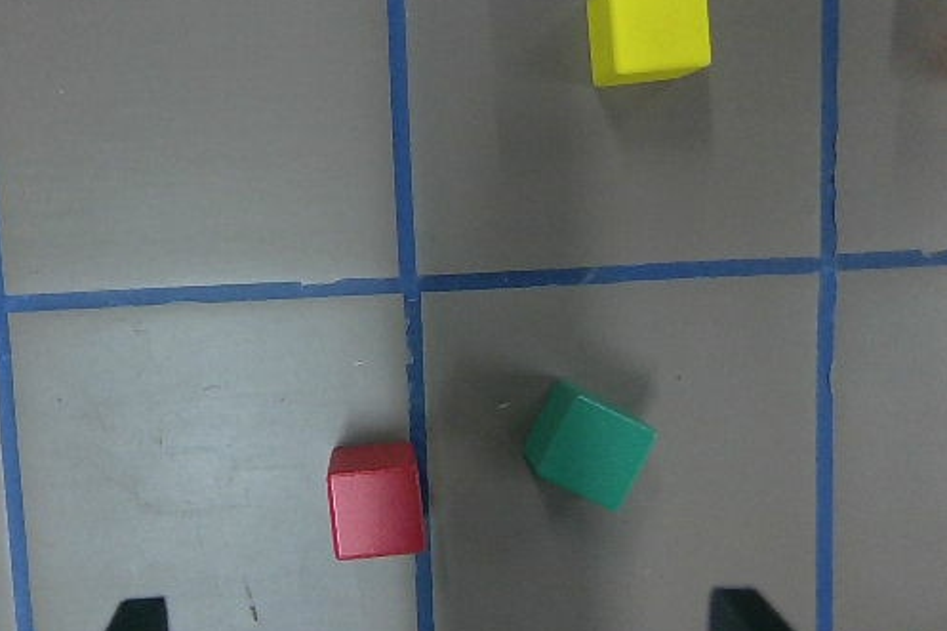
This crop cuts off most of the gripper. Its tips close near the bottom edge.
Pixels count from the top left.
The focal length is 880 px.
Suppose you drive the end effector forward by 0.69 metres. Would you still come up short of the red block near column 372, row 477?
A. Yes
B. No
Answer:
B. No
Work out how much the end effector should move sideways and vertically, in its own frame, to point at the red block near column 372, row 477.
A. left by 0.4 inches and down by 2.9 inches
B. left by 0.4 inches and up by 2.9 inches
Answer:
A. left by 0.4 inches and down by 2.9 inches
